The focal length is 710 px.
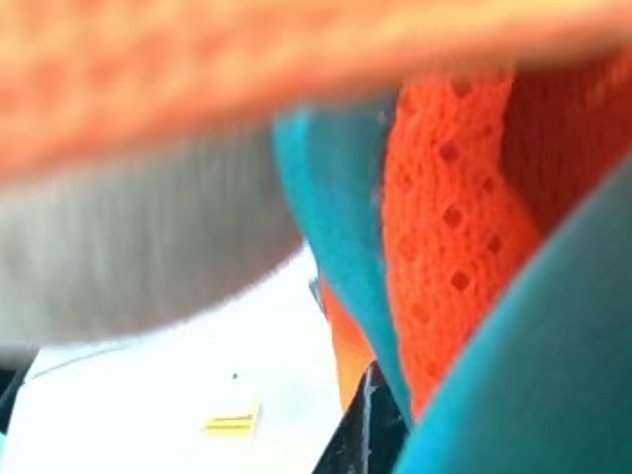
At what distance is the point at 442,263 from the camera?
0.061 meters

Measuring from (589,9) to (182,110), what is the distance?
30 mm

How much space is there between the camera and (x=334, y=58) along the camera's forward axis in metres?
0.064

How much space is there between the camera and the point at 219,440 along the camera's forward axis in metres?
0.385

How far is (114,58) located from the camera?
0.168ft

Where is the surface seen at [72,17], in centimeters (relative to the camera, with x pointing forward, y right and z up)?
(5.0, -1.6, 1.5)

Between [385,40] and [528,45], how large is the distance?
0.014m

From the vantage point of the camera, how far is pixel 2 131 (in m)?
0.050

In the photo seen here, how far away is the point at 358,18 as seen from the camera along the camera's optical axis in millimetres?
63

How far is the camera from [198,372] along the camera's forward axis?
1.419 ft

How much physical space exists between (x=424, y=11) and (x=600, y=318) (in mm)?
30

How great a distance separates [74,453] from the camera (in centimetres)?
40.7

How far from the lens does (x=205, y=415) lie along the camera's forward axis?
403 mm

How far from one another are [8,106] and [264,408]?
361 mm

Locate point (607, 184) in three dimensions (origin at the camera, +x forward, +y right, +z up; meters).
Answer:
(0.045, 0.019, 0.004)

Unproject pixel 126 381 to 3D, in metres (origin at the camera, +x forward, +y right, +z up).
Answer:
(0.443, -0.115, -0.089)
